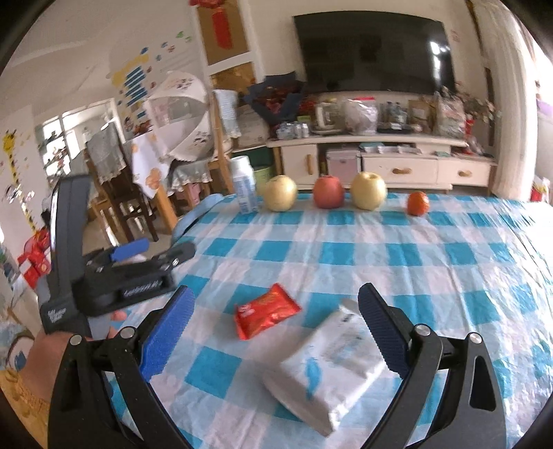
Starting at the camera, which would the arm touch after the longer straight move, the red packet at (x=275, y=306) or the orange fruit at (x=417, y=201)?
the orange fruit
If the items were listed from top to bottom as they appear in the image, would the orange fruit at (x=417, y=201) come before the red packet at (x=275, y=306)?
yes
Treated as a south-up map, would the red packet at (x=275, y=306) lie to the south of the white bottle at (x=242, y=172)?
no
In a re-render with exponential distance fog, which would show weaker contrast, the orange fruit at (x=417, y=201) or the red packet at (x=275, y=306)?
the orange fruit
For someone opposite the camera, to bring the white bottle at (x=242, y=172) closer to the orange fruit at (x=417, y=201), should I say move it to your right or left?
left
From the camera's view, which way should the white bottle at (x=242, y=172) not be slid if it is meant to get closer to the orange fruit at (x=417, y=201) sideways: left or right?
left
